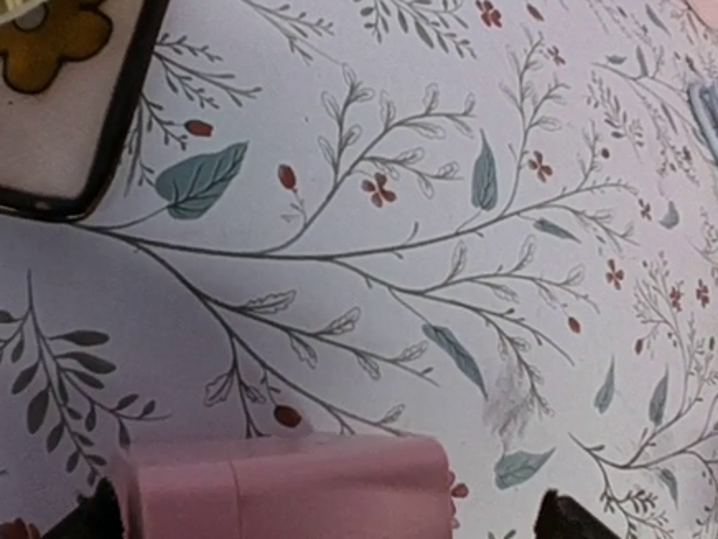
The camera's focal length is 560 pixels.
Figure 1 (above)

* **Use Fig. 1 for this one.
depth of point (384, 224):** 18.4 cm
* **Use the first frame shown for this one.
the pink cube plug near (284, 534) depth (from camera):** 8.5 cm
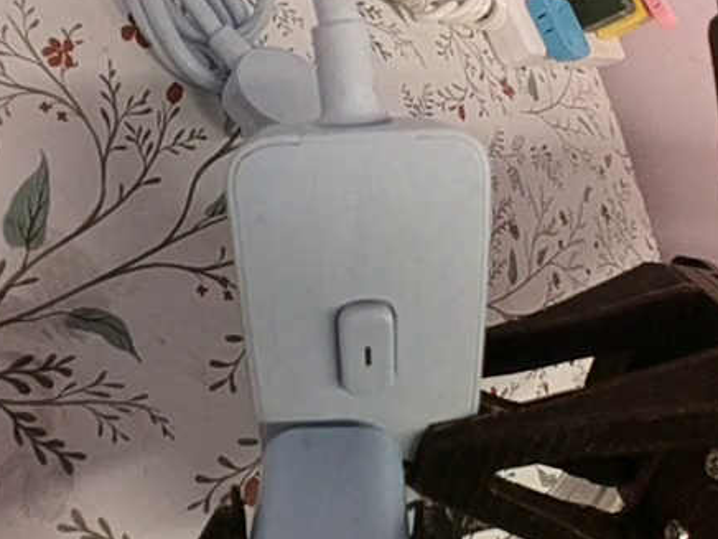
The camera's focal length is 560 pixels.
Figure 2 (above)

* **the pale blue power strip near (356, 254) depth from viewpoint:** 9.2 cm
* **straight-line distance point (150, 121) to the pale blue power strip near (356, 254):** 13.0 cm
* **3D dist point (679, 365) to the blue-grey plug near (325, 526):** 7.9 cm
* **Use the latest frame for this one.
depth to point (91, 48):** 17.3 cm
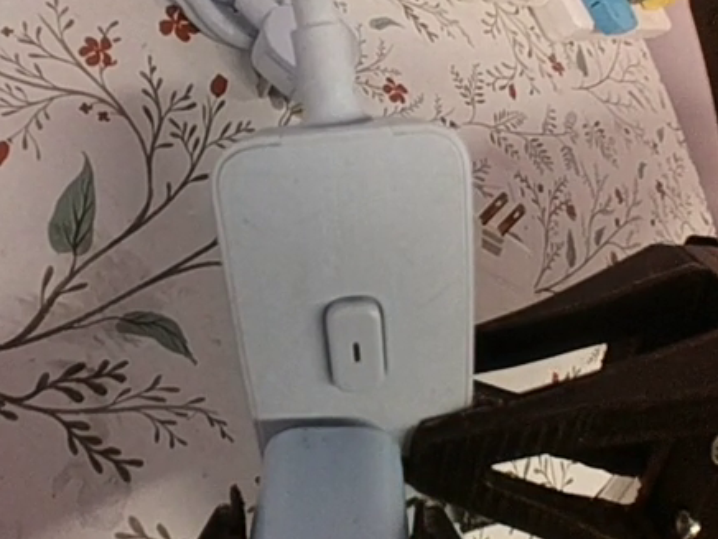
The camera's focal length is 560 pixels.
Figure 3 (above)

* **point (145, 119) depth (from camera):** 17.2 cm
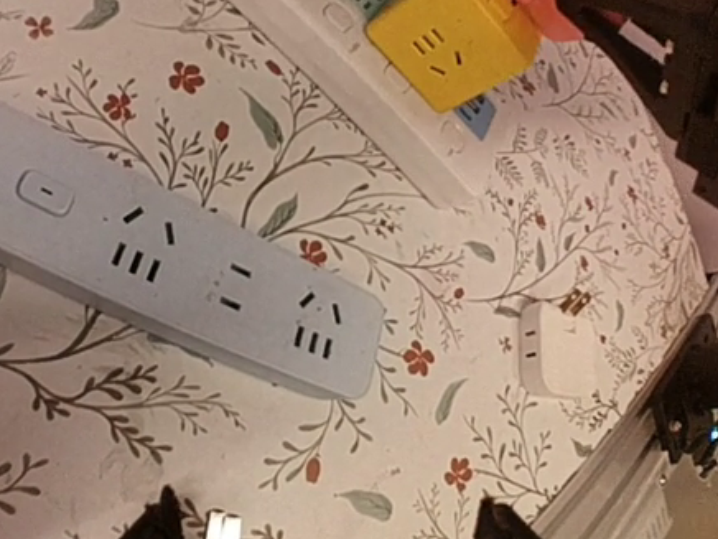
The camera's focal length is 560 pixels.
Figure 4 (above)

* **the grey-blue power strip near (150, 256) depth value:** 17.2 cm
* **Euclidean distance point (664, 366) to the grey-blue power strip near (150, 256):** 44.3 cm
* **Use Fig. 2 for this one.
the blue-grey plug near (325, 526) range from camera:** 8.0 cm
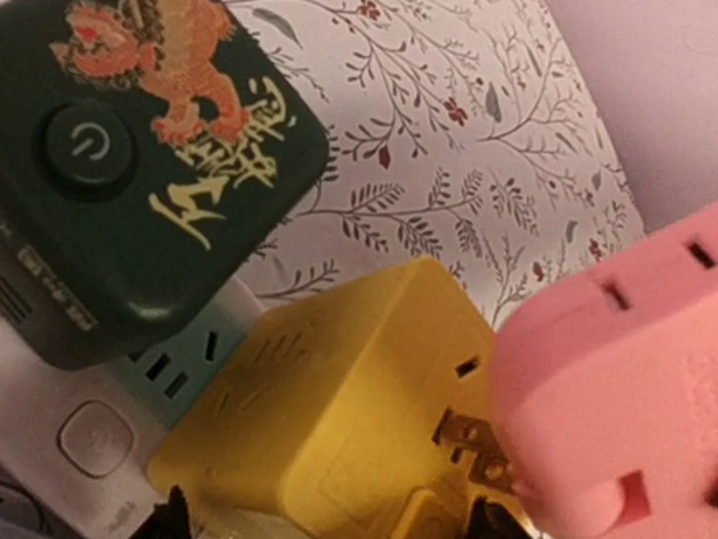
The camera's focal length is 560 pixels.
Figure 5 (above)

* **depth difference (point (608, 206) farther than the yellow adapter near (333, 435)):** 34.8 cm
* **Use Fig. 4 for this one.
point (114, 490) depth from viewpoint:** 17.0 cm
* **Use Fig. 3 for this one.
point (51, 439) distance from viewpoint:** 13.5 cm
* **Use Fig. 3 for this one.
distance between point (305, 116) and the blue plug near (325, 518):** 6.6 cm
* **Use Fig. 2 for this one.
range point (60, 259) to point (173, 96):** 7.7 cm
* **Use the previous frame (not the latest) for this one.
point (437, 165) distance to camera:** 28.1 cm
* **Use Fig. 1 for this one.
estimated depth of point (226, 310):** 15.1 cm
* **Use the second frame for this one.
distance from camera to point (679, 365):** 10.5 cm
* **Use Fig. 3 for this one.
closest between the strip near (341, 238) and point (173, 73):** The strip near (341, 238)
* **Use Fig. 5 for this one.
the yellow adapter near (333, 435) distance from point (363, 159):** 17.2 cm
